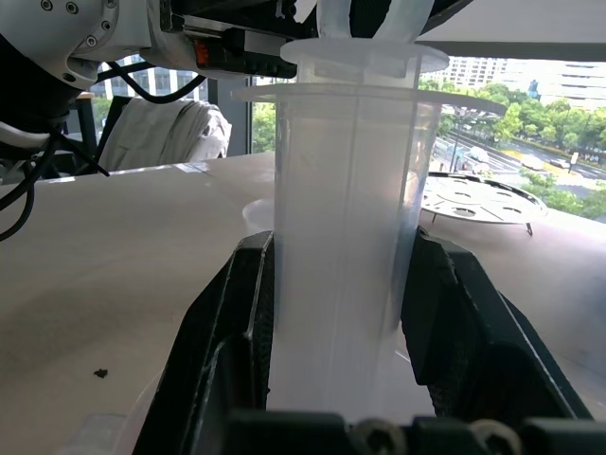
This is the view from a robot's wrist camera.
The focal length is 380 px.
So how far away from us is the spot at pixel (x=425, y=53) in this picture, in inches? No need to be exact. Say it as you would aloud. Three inches.
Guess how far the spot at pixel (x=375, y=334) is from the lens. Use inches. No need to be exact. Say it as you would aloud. Four inches.
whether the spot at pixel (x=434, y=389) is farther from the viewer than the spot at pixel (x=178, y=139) No.
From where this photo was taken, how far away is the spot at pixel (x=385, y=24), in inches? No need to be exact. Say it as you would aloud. Three inches.
